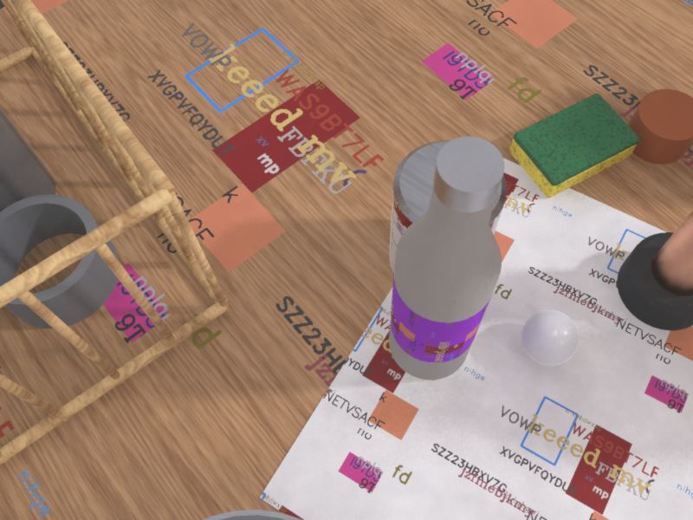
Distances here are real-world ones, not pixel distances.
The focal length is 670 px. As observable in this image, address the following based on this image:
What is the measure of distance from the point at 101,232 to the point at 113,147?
7.35 inches

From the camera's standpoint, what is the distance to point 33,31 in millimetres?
518

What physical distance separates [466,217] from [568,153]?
0.900ft

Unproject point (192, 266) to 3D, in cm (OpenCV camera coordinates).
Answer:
(-12.1, 0.5, 52.8)

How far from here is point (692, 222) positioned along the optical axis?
425mm

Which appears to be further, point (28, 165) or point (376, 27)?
point (376, 27)

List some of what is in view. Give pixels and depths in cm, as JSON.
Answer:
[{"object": "cylinder", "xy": [663, 126], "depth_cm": 54.7}, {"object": "sponge", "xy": [573, 145], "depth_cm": 55.0}, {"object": "bottle", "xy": [447, 263], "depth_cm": 34.5}]

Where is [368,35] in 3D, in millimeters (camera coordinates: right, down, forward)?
(21, -216, 646)

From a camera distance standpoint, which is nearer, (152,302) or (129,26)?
(152,302)

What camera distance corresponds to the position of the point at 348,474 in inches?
18.22

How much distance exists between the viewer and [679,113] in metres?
0.552

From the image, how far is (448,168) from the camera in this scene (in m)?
0.297

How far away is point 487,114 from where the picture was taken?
1.965ft

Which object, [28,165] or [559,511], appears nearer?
[559,511]

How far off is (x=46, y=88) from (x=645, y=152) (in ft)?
1.774

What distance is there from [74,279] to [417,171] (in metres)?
0.256

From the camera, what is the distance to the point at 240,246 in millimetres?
547

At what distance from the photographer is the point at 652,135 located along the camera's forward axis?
1.792 ft
